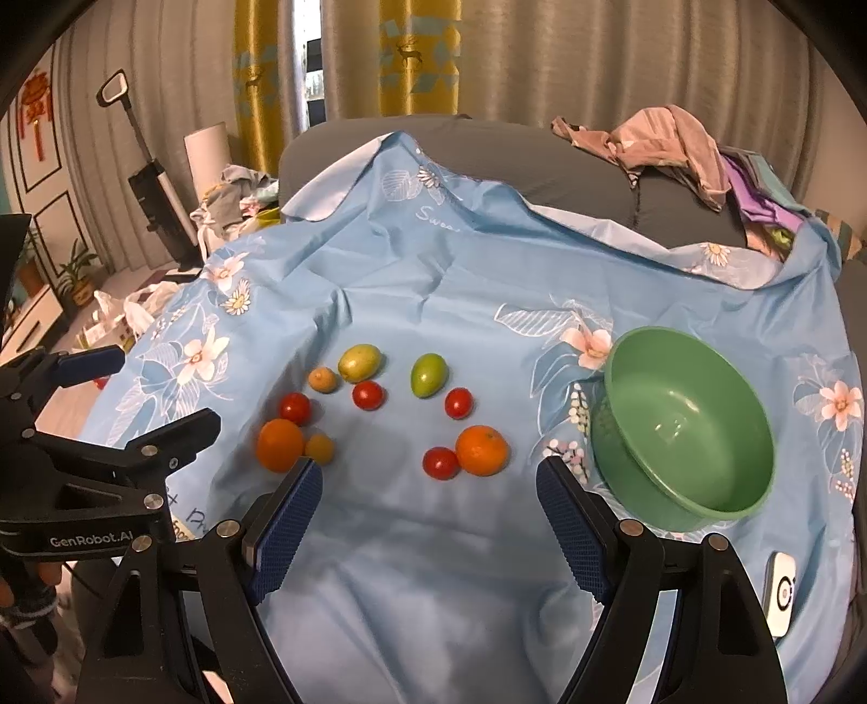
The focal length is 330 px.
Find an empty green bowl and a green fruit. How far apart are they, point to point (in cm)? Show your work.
Empty green bowl: at (683, 428), depth ≈ 28.5 cm
Green fruit: at (429, 375), depth ≈ 31.1 cm
Offset in the image plane ≈ 28.2 cm
Depth offset = 31.1 - 28.5 = 2.6 cm
Straight-line distance = √(offset in the image plane² + depth offset²) = √(28.2² + 2.6²) = 28.3 cm
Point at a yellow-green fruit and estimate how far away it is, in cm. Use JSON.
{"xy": [359, 363], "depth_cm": 32.0}
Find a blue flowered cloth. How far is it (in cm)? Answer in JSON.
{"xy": [434, 569], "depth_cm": 19.0}
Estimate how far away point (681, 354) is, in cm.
28.5
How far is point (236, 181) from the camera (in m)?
0.605
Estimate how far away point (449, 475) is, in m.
0.255
